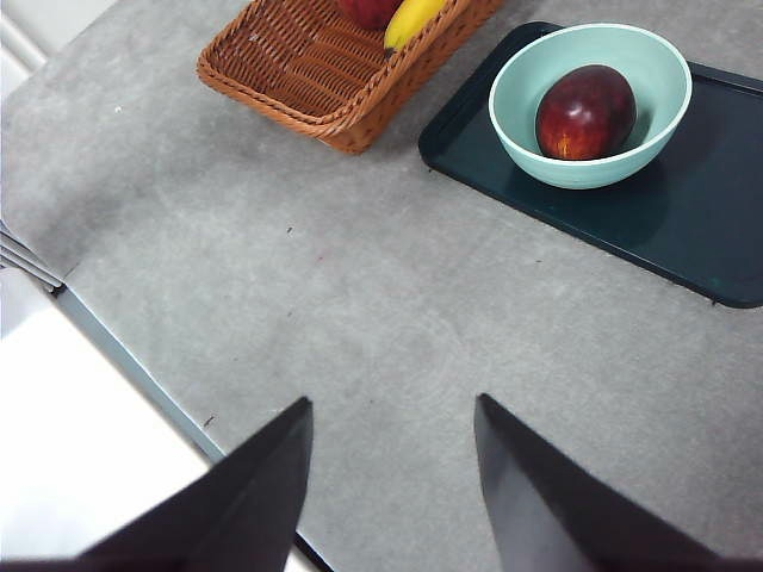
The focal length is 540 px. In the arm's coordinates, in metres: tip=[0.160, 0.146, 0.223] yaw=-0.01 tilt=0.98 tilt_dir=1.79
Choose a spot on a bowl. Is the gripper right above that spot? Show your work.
Bowl: at (525, 89)
Spot straight below the gripper: (512, 536)
Error right in the image ≈ 0.048 m
Error up in the image ≈ 0.284 m
Image right, in the arm's axes = (cos(yaw), sin(yaw)) = (cos(-0.01), sin(-0.01)) = (1.000, -0.010)
Image up, in the arm's axes = (-sin(yaw), cos(yaw)) = (0.010, 1.000)
Move = error right × image right + error up × image up = 0.048 × (1.000, -0.010) + 0.284 × (0.010, 1.000) = (0.051, 0.284) m
Target = tip + move = (0.160, 0.146) + (0.051, 0.284) = (0.211, 0.430) m
Distance to move = √(0.051² + 0.284²) = 0.289 m
Lined up (within 0.02 m)? 0.289 ≥ 0.02, so no
